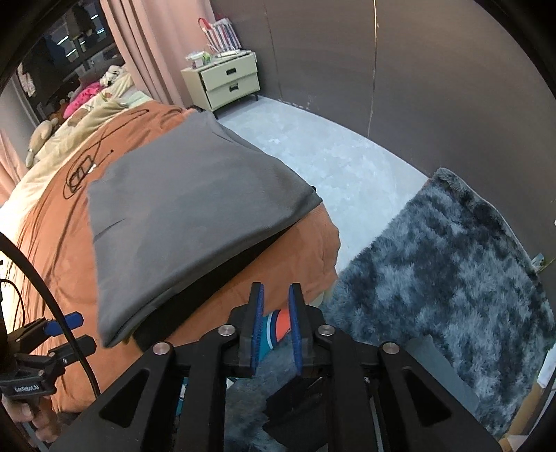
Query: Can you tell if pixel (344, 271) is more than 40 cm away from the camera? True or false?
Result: true
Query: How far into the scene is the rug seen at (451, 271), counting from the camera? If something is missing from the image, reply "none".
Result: roughly 68.3 cm
